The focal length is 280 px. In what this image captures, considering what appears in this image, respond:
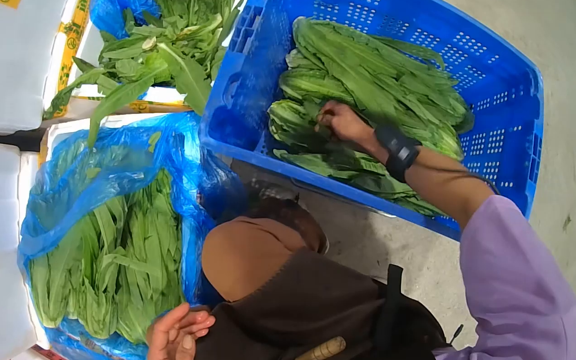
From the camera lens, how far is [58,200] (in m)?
0.52

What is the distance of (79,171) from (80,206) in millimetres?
158

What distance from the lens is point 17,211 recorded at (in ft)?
1.52

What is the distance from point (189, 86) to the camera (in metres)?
0.50

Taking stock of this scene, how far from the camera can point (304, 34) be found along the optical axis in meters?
0.57

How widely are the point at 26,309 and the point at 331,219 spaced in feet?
3.09

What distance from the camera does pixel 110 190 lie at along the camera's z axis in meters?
0.40

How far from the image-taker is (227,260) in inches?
13.68

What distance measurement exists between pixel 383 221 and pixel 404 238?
0.09 metres

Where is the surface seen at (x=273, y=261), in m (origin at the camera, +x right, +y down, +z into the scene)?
(-0.018, 0.113, 0.379)

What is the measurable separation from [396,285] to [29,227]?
73.3 centimetres

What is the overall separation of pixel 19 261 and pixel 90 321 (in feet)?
0.90

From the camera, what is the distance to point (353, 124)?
0.46 m

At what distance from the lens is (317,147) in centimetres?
57.4

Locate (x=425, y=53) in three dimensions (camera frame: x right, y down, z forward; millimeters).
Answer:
(320, -281, 527)

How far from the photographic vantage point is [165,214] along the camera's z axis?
0.52 metres

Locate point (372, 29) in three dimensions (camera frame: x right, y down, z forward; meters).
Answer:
(0.207, -0.340, 0.554)

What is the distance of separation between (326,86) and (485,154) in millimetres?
409
